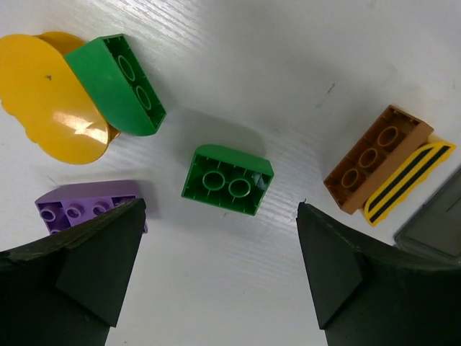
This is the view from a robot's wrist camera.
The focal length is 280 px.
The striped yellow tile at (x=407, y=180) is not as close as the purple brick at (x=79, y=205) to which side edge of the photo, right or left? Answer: left
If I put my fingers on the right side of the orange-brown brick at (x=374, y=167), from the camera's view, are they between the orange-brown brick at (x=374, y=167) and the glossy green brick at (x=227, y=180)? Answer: no
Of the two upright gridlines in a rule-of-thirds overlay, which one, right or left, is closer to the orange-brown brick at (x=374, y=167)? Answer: right
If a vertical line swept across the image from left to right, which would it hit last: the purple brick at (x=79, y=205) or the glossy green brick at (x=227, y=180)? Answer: the glossy green brick
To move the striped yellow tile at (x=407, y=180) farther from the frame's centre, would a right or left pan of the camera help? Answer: left
